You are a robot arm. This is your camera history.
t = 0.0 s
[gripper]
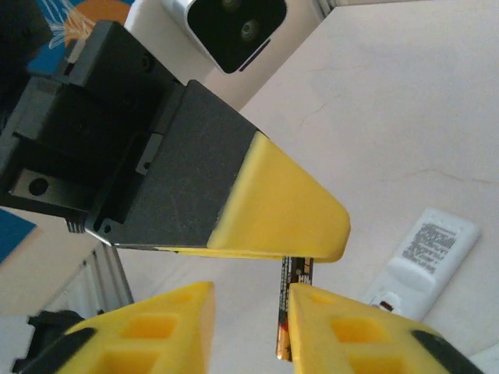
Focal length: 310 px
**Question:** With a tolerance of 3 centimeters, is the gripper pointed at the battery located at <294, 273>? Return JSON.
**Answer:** {"value": true}

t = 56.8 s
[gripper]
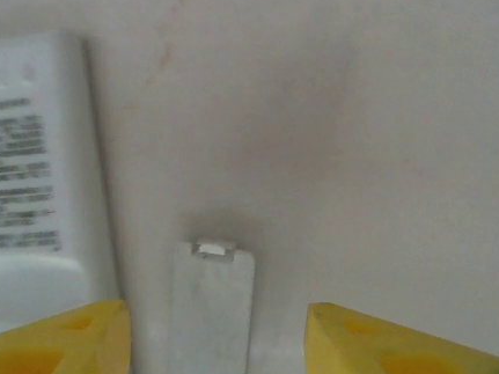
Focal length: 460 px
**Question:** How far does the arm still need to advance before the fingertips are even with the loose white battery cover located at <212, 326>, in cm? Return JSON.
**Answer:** {"value_cm": 3.3}

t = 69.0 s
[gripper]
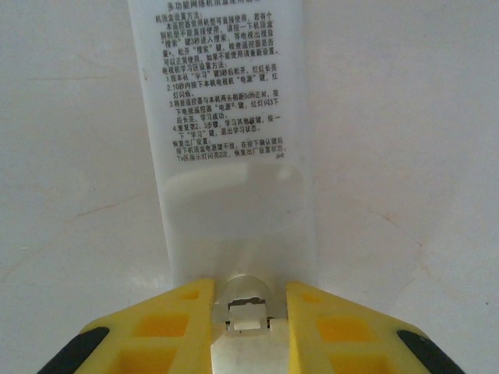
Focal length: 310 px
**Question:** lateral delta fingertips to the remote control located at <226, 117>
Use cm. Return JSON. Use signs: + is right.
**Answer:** {"right_cm": -0.7}

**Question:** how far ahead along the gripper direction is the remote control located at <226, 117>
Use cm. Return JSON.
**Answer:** {"value_cm": 1.5}

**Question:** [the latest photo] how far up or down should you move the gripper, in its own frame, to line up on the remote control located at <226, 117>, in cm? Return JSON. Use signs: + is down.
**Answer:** {"down_cm": -5.2}

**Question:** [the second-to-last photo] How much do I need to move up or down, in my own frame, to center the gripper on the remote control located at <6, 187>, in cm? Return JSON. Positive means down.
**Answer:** {"down_cm": -0.7}

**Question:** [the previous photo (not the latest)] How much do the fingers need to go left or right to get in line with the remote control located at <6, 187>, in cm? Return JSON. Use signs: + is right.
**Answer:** {"right_cm": -6.1}

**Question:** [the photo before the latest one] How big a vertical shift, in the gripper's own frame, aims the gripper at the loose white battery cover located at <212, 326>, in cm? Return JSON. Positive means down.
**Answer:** {"down_cm": 3.6}

